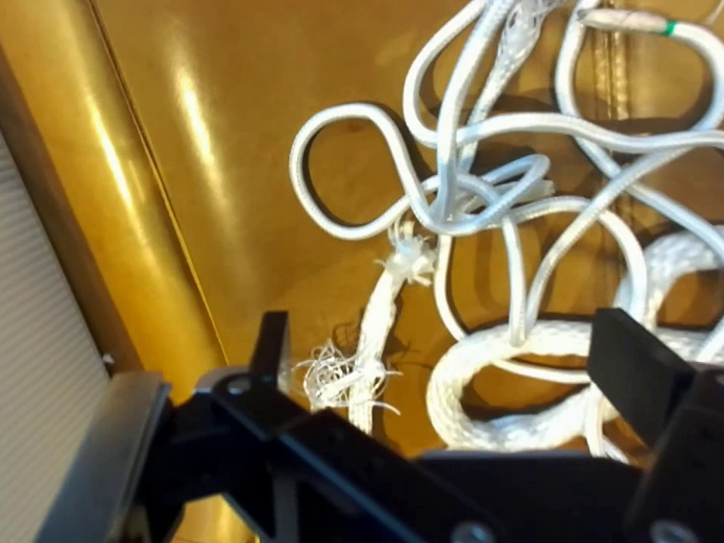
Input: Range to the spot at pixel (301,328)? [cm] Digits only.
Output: 31.2
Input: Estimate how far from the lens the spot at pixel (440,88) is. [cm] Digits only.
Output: 24.2
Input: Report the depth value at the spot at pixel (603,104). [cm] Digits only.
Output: 22.7
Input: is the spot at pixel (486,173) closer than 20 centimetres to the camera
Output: no
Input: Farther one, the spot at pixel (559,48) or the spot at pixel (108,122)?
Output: spot at pixel (108,122)
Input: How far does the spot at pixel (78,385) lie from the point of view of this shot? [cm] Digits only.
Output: 35.4
